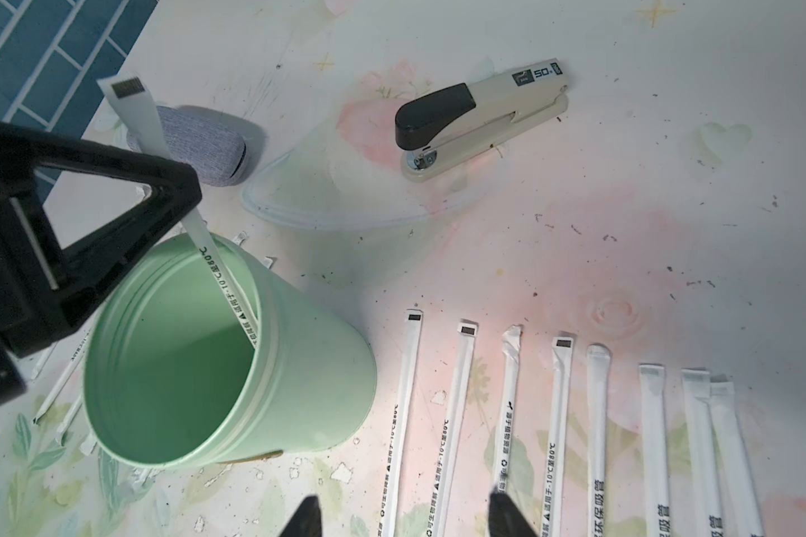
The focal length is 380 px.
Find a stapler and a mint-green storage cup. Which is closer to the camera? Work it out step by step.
Stapler: at (458, 121), depth ~ 31.0 cm
Mint-green storage cup: at (178, 397), depth ~ 23.6 cm
Comparison: 23.6 < 31.0
Closer to the camera: mint-green storage cup
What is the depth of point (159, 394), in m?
0.224
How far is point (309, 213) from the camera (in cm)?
38.0
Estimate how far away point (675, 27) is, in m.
0.337
